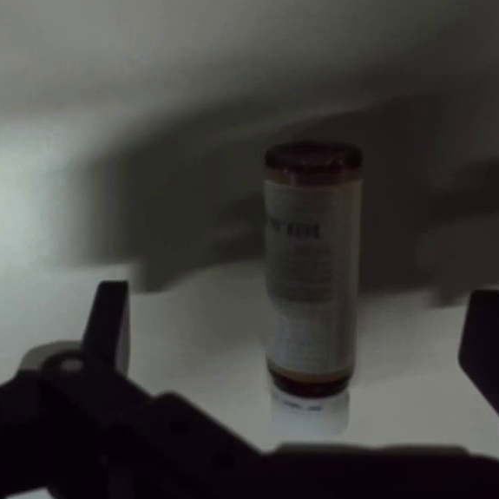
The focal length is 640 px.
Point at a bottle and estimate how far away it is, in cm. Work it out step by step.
Pixel: (313, 279)
Opposite edges: (311, 406), (313, 141)
Apparent size = sqrt((313 - 311)^2 + (406 - 141)^2) = 265 px
Real size ≈ 6.9 cm
Distance = focal length * real size / apparent size = 640 * 6.9 / 265 = 16.7 cm
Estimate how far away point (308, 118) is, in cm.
16.4
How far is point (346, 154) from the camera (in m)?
0.154
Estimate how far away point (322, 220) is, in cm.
15.0
